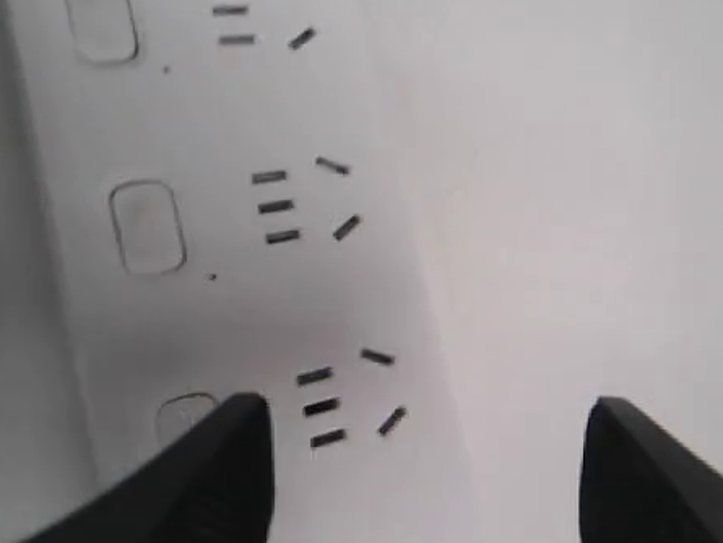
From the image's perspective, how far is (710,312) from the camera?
242 millimetres

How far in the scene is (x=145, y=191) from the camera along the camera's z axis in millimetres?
155

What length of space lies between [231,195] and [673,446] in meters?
0.097

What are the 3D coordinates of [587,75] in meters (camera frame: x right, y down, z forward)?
(0.068, -0.059, 0.237)

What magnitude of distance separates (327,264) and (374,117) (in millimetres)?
34

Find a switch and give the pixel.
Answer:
(181,423)

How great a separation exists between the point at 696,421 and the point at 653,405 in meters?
0.017

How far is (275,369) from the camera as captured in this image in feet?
0.522

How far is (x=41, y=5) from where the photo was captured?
0.505 ft

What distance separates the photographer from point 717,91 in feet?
0.837

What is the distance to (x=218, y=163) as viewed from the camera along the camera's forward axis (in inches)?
6.32

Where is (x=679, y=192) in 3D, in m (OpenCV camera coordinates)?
(0.099, -0.025, 0.244)

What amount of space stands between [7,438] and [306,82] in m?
0.094

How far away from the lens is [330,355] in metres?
0.164

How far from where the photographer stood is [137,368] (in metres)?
0.151

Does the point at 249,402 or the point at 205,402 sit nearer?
the point at 249,402

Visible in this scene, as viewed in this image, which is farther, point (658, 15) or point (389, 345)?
point (658, 15)

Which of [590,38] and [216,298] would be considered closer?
[216,298]
